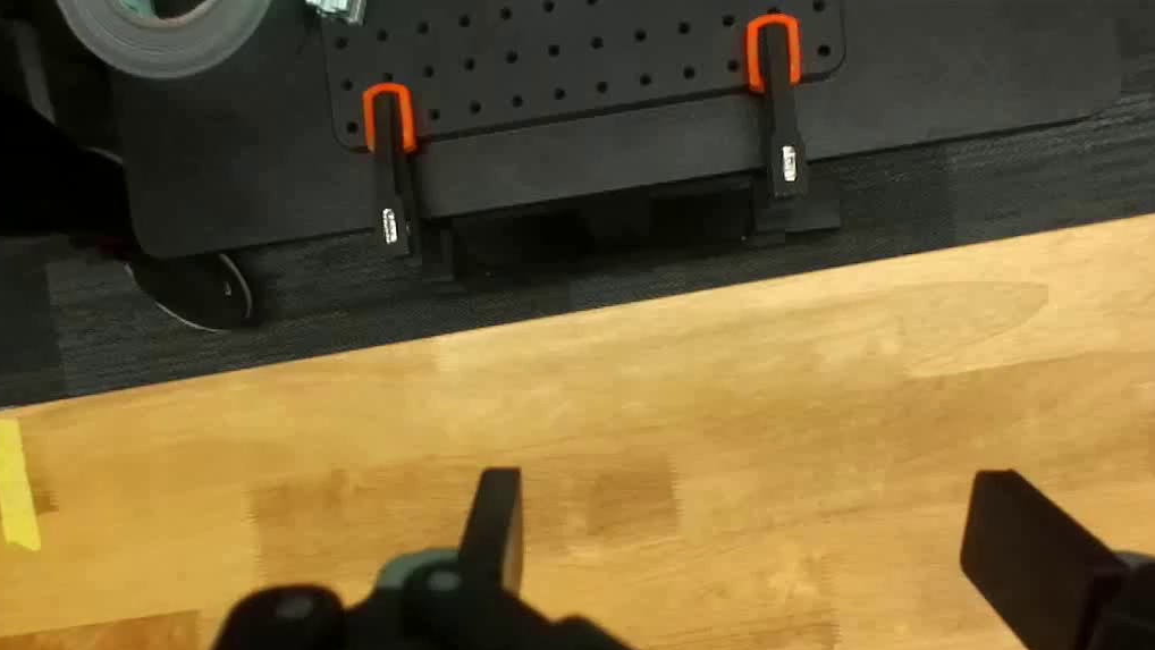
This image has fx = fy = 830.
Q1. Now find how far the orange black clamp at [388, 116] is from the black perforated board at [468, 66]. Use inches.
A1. 2 inches

